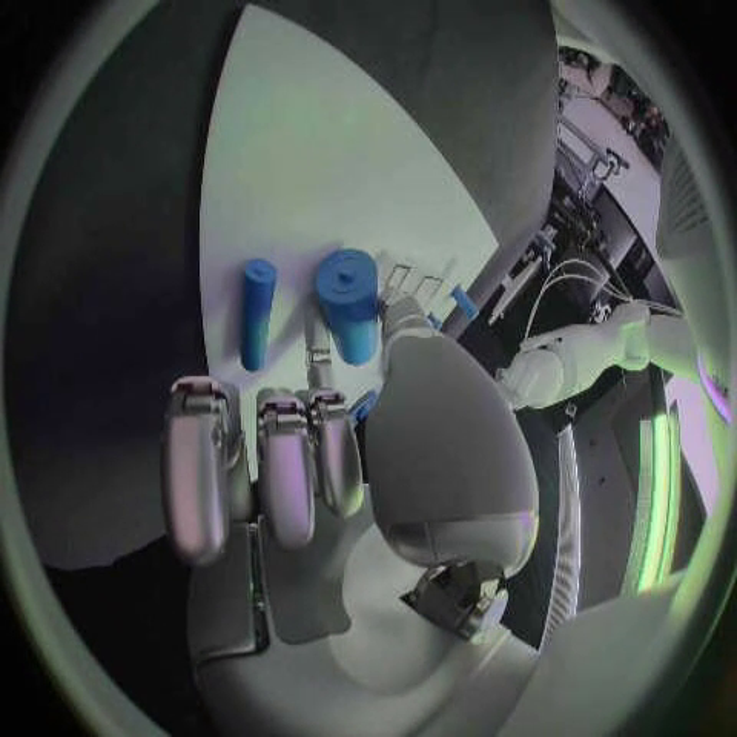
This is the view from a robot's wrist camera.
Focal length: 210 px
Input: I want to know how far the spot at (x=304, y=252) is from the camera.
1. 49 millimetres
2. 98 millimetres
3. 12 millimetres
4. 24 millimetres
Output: 2
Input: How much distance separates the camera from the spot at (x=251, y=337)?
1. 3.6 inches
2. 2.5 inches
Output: 1
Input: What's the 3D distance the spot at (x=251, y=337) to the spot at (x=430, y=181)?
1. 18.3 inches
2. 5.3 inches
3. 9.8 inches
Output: 2
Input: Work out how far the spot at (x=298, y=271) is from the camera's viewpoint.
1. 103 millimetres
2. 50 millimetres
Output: 1
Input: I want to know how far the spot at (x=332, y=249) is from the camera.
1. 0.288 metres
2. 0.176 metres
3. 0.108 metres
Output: 3
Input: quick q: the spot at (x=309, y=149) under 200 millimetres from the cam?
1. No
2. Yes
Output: 2
